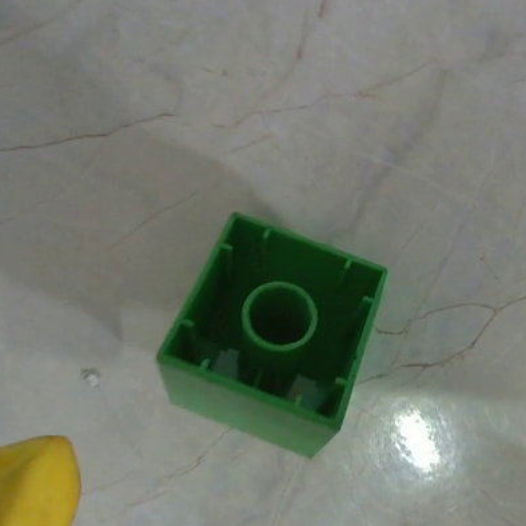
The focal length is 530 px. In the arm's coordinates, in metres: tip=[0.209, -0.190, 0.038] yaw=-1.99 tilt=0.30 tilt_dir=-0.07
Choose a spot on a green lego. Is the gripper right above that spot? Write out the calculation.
Green lego: pixel (275, 331)
Spot straight below the gripper: (312, 454)
Error right in the picture: about -0.009 m
Error up in the picture: about 0.019 m
Picture right, in the arm's axes = (cos(yaw), sin(yaw)) = (cos(-1.99), sin(-1.99)) = (-0.407, -0.913)
Picture up, in the arm's axes = (-sin(yaw), cos(yaw)) = (0.913, -0.407)
Move = error right * picture right + error up * picture up = -0.009 * (-0.407, -0.913) + 0.019 * (0.913, -0.407) = (0.021, 0.000) m
Goal = tip + move = (0.209, -0.190) + (0.021, 0.000) = (0.230, -0.190) m
Length of the move = sqrt(0.021^2 + 0.000^2) = 0.021 m
Lined up (within 0.02 m)? 0.021 >= 0.02, so no
